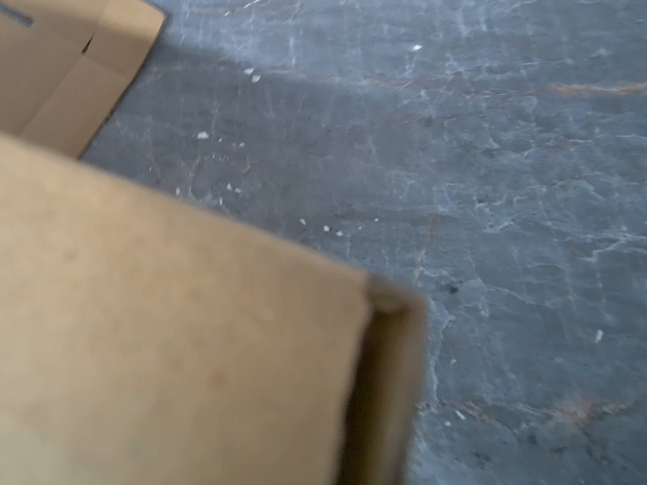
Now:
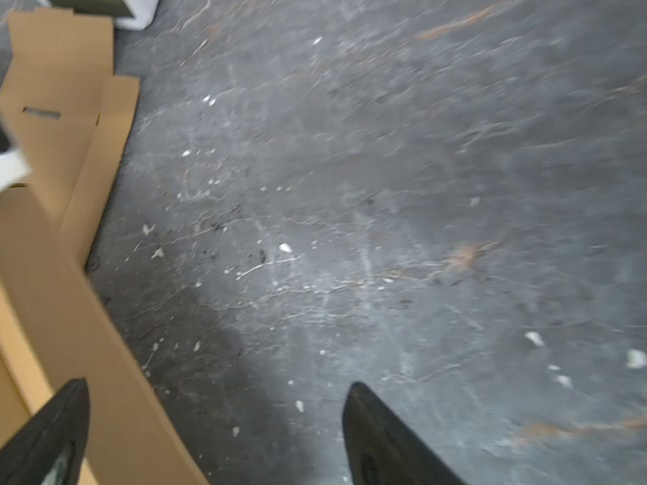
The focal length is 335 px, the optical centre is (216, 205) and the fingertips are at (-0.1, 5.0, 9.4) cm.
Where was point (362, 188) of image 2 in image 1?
[444, 267]
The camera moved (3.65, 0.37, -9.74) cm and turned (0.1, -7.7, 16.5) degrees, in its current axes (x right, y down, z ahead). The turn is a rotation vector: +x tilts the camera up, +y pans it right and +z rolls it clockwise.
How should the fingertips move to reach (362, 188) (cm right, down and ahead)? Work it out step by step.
Same point in image 1: (444, 267)
Lens distortion: small
With the camera's turn undone = (444, 267) rotated by (-0.1, 7.7, -16.5) degrees = (526, 193)
Parallax in x = 526 - 362 = 164 px
Pixels from centre = 526 - 216 = 310 px
Depth = (focal length · move right - pixels from centre · move ahead) / parallax = (335 · 3.65 - 310 · (-9.74)) / 164 = (1222.75 - (-3019.4)) / 164 = 4242.15 / 164 = 25.9 cm
Right of the camera ≈ 11.4 cm
Down from the camera ≈ -1.2 cm
From the fingertips = (right, down, depth) - fingertips = (11.4, -1.2, 25.9) - (-0.1, 5.0, 9.4) = (11.5, -6.2, 16.5) cm
Between the fingers? no
